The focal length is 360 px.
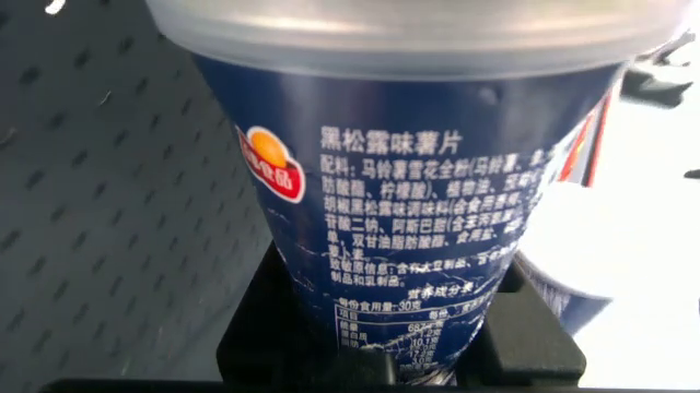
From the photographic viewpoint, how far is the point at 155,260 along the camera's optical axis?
269 mm

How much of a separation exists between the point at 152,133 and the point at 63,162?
0.170 feet

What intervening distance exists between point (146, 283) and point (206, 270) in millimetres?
58

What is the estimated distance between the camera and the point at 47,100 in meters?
0.175

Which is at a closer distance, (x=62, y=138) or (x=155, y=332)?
(x=62, y=138)

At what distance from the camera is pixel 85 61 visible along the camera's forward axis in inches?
7.14

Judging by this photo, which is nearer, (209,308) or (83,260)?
(83,260)

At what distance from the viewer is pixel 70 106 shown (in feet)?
0.604

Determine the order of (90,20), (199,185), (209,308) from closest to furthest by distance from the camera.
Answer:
1. (90,20)
2. (199,185)
3. (209,308)

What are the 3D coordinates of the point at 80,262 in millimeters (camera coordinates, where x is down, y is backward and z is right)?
(38, -220, -167)

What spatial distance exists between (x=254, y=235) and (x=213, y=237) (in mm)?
53

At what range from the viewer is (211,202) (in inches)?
11.61

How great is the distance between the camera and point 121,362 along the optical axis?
0.277m

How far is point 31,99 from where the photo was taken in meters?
0.169

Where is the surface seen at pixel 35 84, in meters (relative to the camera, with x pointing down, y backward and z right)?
(-0.055, -0.168, -0.149)

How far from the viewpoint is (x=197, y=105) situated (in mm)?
250

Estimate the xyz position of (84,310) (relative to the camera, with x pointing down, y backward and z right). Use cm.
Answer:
(7.3, -23.5, -17.6)

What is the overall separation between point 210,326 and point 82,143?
22.3 cm

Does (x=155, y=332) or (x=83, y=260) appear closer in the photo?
(x=83, y=260)

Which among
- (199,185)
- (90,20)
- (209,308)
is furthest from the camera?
(209,308)

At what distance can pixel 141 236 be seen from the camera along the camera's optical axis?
25.1 cm

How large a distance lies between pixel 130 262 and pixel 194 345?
0.433 feet

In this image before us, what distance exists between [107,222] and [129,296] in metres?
0.067
